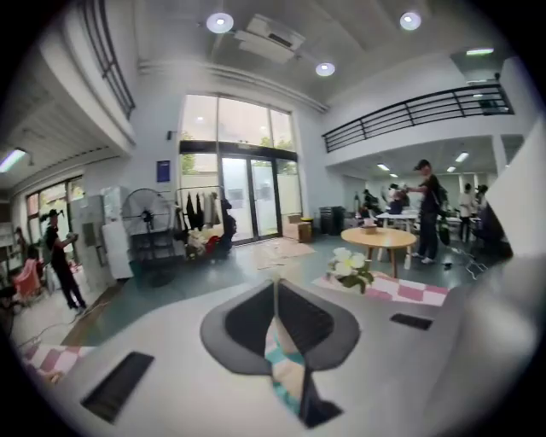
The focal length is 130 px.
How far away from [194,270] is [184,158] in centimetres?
250.4

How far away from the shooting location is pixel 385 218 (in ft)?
5.26

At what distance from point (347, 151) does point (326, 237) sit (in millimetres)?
3071

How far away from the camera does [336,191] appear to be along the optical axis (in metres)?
4.99

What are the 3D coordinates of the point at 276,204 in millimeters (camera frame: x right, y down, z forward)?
(88, -418, 3835)

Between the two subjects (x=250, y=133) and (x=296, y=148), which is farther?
(x=296, y=148)

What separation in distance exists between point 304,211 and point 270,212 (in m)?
1.24

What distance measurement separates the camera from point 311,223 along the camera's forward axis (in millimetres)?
3935

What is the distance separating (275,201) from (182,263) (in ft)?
9.35

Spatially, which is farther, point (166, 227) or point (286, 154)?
point (286, 154)

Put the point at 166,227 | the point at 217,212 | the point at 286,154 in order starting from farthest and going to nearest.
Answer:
the point at 286,154, the point at 217,212, the point at 166,227

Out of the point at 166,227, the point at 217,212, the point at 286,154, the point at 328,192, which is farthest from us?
the point at 328,192

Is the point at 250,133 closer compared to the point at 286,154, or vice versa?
the point at 250,133

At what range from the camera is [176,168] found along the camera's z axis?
7.335 ft

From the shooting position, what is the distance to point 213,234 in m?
2.77

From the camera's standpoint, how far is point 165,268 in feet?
6.40

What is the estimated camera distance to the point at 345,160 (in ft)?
12.94

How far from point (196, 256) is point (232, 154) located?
2608 mm

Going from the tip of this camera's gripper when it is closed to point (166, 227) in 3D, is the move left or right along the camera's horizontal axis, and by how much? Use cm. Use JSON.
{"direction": "left", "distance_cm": 192.7}

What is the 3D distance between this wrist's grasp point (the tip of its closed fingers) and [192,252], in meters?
2.74

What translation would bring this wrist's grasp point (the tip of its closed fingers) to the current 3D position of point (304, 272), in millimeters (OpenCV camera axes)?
(450, 750, 1685)

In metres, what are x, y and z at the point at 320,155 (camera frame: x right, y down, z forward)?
(1.766, -2.387, 4.479)

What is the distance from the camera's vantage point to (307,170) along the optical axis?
414.4 cm

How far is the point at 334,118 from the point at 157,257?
6.86 m

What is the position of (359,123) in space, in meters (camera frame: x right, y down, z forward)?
(2.825, -3.143, 3.219)

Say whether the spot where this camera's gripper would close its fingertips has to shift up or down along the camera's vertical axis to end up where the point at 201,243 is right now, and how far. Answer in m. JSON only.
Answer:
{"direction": "down", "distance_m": 0.459}

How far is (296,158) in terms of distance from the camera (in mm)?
4213
